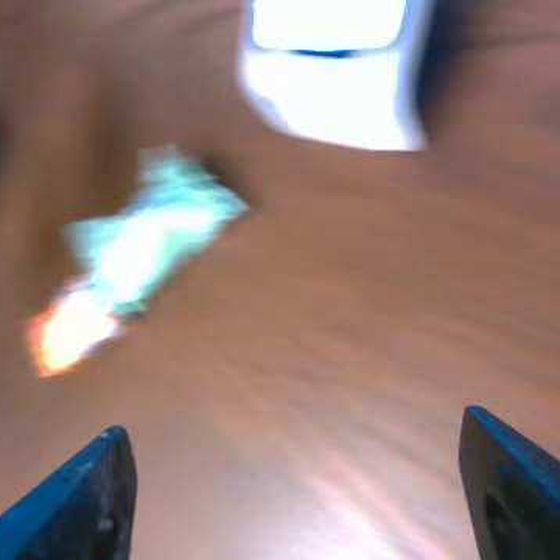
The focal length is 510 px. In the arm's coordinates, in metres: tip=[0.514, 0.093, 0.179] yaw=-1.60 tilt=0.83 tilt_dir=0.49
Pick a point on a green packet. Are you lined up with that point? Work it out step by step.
Green packet: at (129, 246)
Spot straight below the gripper: (464, 435)
Offset right in the image ≈ -0.208 m
Offset up in the image ≈ 0.124 m
Image right, in the arm's axes = (cos(yaw), sin(yaw)) = (cos(-1.60), sin(-1.60)) = (-0.029, -1.000)
Image up, in the arm's axes = (-sin(yaw), cos(yaw)) = (1.000, -0.029)
Move = offset right × image right + offset up × image up = -0.208 × (-0.029, -1.000) + 0.124 × (1.000, -0.029) = (0.130, 0.204) m
Target = tip + move = (0.514, 0.093) + (0.130, 0.204) = (0.644, 0.297) m
Distance to move = √(0.130² + 0.204²) = 0.242 m
Lined up (within 0.02 m)? 0.242 ≥ 0.02, so no
